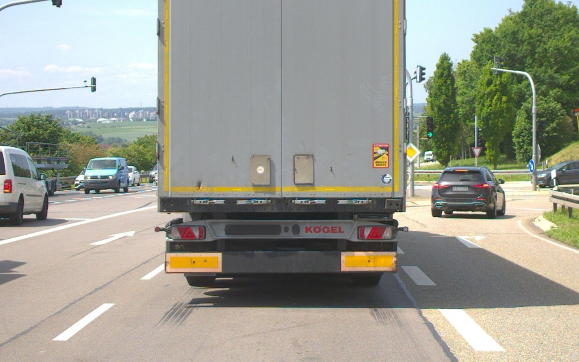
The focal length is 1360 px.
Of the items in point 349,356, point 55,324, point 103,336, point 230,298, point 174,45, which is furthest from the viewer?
point 230,298

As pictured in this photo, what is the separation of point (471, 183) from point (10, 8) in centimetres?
1411

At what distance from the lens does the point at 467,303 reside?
15.0 m

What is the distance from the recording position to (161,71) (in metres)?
13.7

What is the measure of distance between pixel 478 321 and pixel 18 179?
1948 centimetres

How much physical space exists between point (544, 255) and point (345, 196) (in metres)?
9.52

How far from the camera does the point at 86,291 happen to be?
1593cm

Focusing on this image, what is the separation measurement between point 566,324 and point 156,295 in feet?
15.6

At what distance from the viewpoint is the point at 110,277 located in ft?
57.5

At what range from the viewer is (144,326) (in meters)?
12.5

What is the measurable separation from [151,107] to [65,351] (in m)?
3.45

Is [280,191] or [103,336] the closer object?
[103,336]

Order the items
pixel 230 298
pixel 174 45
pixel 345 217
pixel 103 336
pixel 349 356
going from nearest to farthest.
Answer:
1. pixel 349 356
2. pixel 103 336
3. pixel 174 45
4. pixel 230 298
5. pixel 345 217

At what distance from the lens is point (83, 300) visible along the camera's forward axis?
14760 millimetres

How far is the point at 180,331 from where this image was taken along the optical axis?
1220 cm

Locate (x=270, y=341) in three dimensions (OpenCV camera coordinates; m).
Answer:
(-0.16, 1.34, 11.50)

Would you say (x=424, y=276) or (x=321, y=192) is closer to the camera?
(x=321, y=192)

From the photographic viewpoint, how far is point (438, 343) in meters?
11.6

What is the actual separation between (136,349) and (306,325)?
2.17m

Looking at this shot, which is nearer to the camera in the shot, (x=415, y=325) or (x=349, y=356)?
(x=349, y=356)

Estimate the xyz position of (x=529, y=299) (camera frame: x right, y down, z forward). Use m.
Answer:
(2.72, 1.34, 15.45)

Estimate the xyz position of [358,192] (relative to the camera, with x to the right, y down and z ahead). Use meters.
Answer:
(0.69, 0.12, 13.68)

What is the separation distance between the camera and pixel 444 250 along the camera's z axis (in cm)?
2358
